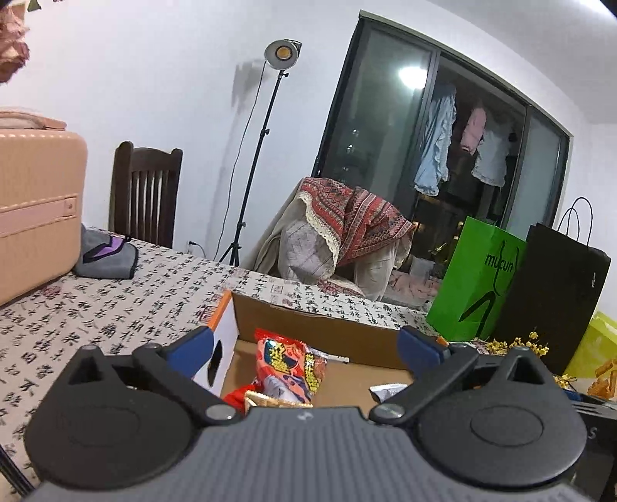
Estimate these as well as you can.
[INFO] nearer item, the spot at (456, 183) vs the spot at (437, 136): spot at (437, 136)
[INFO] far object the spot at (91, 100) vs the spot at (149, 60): spot at (149, 60)
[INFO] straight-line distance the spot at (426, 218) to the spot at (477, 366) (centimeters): 325
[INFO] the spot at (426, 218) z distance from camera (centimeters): 303
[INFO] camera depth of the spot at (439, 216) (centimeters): 303
